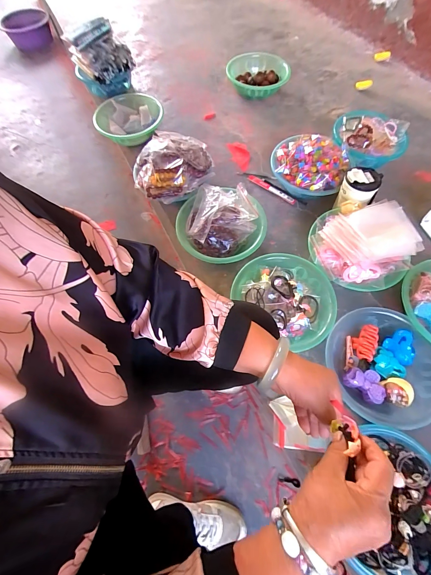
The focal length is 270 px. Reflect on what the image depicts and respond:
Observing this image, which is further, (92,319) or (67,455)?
(92,319)

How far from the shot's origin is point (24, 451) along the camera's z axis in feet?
0.632

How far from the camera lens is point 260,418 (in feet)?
2.439

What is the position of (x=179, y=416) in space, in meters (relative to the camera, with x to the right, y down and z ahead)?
(-0.101, 0.362, 0.750)

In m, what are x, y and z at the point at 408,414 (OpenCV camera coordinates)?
(0.388, 0.256, 0.535)

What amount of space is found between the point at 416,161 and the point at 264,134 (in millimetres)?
514

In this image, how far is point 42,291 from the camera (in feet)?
0.697

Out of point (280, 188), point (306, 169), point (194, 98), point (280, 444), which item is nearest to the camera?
point (280, 444)

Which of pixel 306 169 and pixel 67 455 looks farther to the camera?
pixel 306 169

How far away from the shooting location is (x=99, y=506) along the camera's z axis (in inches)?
8.95

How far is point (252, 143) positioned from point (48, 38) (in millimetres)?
1872

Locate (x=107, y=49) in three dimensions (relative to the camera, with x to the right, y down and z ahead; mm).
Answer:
(-416, -917, 1027)

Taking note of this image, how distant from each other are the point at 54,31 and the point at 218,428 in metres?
2.558

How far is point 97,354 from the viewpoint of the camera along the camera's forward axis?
0.864 feet

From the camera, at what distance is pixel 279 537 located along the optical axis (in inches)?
9.26

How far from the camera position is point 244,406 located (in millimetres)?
751

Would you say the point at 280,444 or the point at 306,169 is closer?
the point at 280,444

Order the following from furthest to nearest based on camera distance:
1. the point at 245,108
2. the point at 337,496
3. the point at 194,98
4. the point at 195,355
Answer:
the point at 194,98, the point at 245,108, the point at 195,355, the point at 337,496

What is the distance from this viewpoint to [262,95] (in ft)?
3.357

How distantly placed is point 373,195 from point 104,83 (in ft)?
3.582

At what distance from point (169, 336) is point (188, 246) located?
384 mm

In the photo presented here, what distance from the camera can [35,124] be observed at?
138.7cm

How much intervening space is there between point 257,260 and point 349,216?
0.243 metres
